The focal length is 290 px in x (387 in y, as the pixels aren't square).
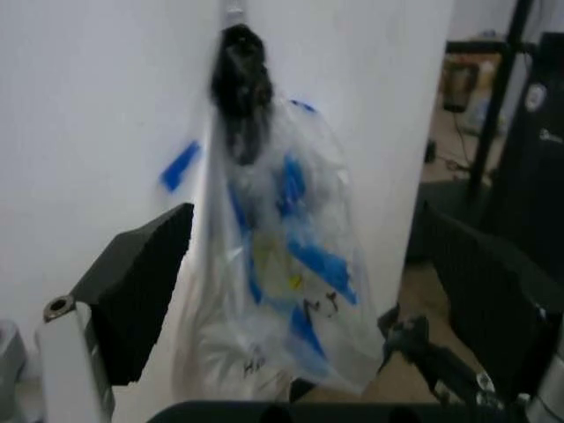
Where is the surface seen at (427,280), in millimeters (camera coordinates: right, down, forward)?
(533, 185, 1038)

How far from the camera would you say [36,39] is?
26.8cm

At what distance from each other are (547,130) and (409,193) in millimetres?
291

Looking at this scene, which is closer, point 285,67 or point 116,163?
point 116,163

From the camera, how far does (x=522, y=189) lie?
0.668 m

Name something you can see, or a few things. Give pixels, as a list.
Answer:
- garbage bag (300, 264)

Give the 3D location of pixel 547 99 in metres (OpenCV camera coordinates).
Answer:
(0.577, -0.185, 0.619)

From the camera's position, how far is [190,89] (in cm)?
35.9

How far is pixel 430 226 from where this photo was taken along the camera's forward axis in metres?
0.116

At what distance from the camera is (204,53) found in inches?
13.97

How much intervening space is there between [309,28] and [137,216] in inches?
12.47

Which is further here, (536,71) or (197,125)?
(536,71)

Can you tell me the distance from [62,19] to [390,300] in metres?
0.844

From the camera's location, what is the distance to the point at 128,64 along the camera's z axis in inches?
12.36

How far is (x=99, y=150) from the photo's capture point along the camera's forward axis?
12.69 inches

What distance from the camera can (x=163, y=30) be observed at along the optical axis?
1.061 feet

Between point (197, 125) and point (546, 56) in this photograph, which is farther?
point (546, 56)

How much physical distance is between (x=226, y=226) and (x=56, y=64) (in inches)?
8.29
